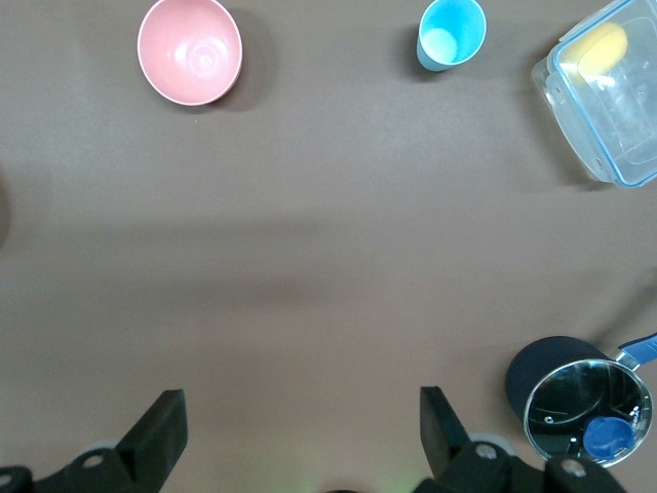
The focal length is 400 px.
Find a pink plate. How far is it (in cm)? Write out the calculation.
Pixel: (188, 41)
Opposite edges: (138, 52), (241, 52)
Apparent size = 241 − 138 = 103 px
Actual size ≈ 13.1 cm
Distance = focal length × actual size ÷ apparent size = 400 × 13.1 ÷ 103 = 50.9 cm
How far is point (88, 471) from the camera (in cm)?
9.9
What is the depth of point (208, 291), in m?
0.619
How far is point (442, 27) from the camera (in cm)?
52.1
